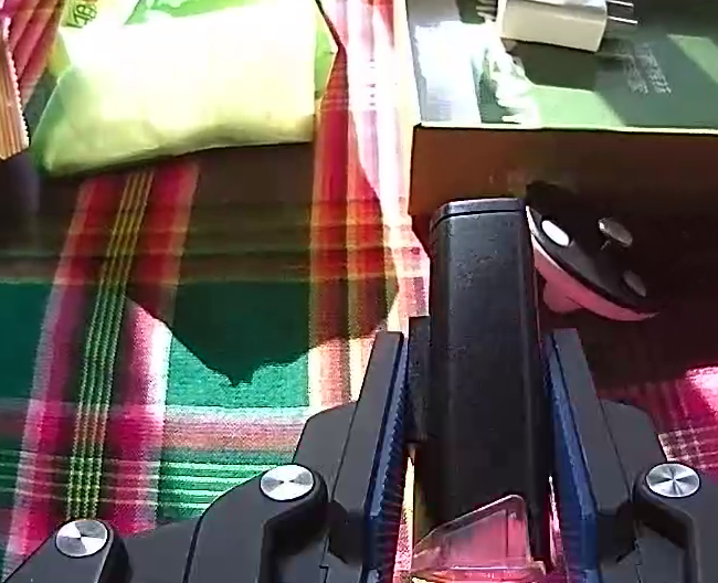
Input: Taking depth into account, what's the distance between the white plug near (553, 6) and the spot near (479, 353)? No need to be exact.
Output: 7 in
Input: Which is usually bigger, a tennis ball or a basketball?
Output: A basketball is usually much bigger than a tennis ball.
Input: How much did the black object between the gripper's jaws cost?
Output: The photo doesn't show what the black object cost, so I can't tell.
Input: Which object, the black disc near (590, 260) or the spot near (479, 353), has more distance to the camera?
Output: the black disc
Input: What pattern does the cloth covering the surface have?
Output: The cloth has a plaid pattern of crossing stripes.
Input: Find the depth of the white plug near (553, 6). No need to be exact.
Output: 9 in
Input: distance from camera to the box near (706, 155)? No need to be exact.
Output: 7 in
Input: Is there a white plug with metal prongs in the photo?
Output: Yes, a white plug with metal prongs is lying on top of a green box.
